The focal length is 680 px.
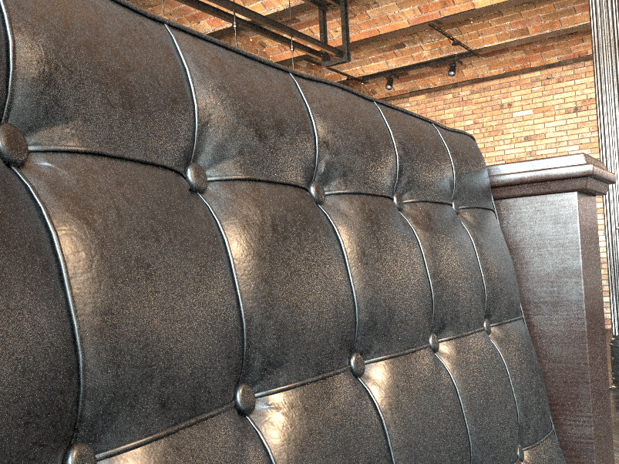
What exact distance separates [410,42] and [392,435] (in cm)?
813

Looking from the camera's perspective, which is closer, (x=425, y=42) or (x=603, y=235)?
(x=425, y=42)

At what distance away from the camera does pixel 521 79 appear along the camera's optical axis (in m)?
9.48

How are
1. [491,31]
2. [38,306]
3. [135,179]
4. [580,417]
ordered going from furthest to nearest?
[491,31] > [580,417] > [135,179] > [38,306]

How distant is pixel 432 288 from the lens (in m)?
0.80

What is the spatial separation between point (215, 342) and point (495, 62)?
932 cm

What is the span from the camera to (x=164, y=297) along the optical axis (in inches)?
16.8

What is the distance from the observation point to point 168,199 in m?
0.47

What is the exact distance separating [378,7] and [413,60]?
1578mm

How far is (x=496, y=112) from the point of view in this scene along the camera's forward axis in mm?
9672

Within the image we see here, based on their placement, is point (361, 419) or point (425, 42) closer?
point (361, 419)

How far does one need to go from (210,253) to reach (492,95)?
32.2 ft

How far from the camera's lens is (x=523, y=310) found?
1.11 m

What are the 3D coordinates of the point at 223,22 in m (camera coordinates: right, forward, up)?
(-0.86, 6.96, 2.11)

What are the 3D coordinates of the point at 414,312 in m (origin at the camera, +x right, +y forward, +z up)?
(0.11, 0.74, -0.09)

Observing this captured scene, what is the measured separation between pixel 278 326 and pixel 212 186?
0.41 ft

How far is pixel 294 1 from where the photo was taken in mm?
6501

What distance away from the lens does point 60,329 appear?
34 centimetres

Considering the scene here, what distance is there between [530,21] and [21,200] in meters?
8.06

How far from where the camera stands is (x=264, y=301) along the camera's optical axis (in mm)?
533

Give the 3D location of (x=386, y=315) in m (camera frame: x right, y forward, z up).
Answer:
(0.08, 0.69, -0.08)

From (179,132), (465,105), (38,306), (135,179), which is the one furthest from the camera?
(465,105)

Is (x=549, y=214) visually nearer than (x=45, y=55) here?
No
